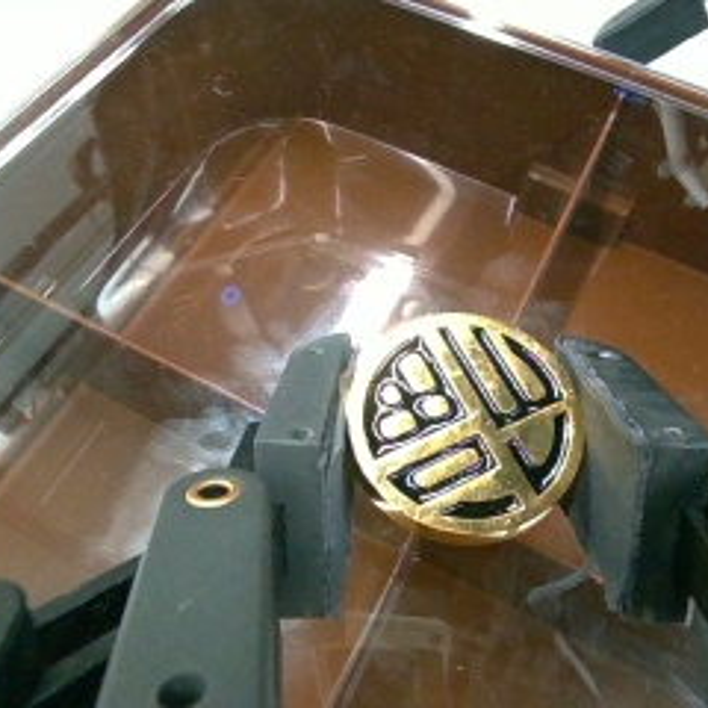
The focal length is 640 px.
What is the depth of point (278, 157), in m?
0.23
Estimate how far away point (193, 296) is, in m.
0.20
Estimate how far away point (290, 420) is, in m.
0.08
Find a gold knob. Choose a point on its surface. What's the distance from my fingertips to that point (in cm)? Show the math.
Where the fingertips would meet: pixel (456, 390), depth ~ 11.2 cm
Gold knob: pixel (461, 426), depth ~ 8.9 cm
Ahead = object depth - fingertip depth = 8.9 - 11.2 = -2.3 cm
Right of the fingertips ~ -0.2 cm
Down from the fingertips ~ 0.4 cm
Straight-line distance = sqrt(ahead**2 + right**2 + down**2) = sqrt((-2.3)**2 + (-0.2)**2 + 0.4**2) = 2.3 cm
